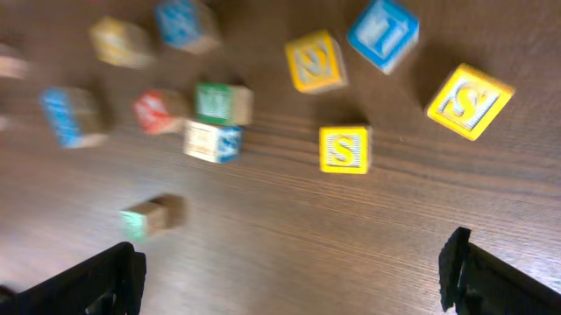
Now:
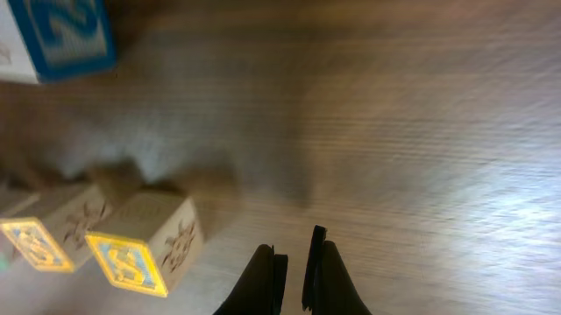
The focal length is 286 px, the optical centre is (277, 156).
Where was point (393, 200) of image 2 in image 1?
[340, 238]
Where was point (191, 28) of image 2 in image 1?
[270, 151]
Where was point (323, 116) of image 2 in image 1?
[315, 195]
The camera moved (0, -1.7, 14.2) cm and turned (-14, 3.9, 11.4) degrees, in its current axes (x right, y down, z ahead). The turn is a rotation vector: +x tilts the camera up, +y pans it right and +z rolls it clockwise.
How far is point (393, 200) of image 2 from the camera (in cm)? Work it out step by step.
Same point in image 1: (340, 238)
Lens distortion: small
Without the rotation = (340, 238) rotated by (14, -3.9, -11.4) degrees = (326, 154)
Parallax in x = 326 − 393 = -67 px
Pixels from centre = 326 − 277 = 49 px
Depth = (focal length × move right − pixels from centre × move ahead) / parallax = (286 × 0 − 49 × 14.2) / (-67) = (0 − 695.8) / (-67) = -695.8 / (-67) = 10.4 cm
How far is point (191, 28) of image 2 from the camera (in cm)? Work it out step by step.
Same point in image 1: (270, 151)
Lens distortion: small
Without the rotation = (270, 151) rotated by (14, -3.9, -11.4) degrees = (242, 83)
Parallax in y = 83 − 28 = 55 px
Pixels from centre = 83 − 156 = -73 px
Depth = (focal length × move down − pixels from centre × move ahead) / parallax = (286 × (-1.7) − (-73) × 14.2) / 55 = (-486.2 − (-1036.6)) / 55 = 550.4 / 55 = 10.0 cm
